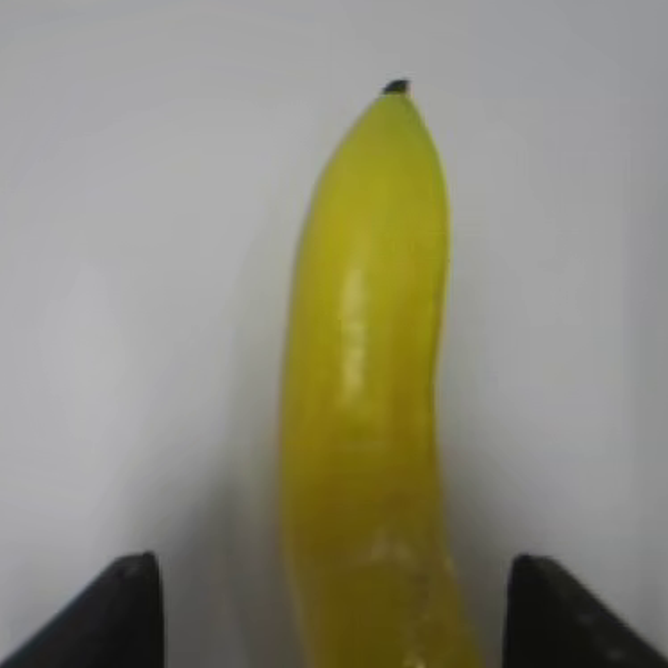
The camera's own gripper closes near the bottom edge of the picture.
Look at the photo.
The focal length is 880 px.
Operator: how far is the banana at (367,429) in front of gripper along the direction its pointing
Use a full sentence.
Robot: The banana at (367,429) lies ahead of the gripper tips, along the gripper axis, by 1.3 inches.
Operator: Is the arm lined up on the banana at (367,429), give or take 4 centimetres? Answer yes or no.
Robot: Yes.
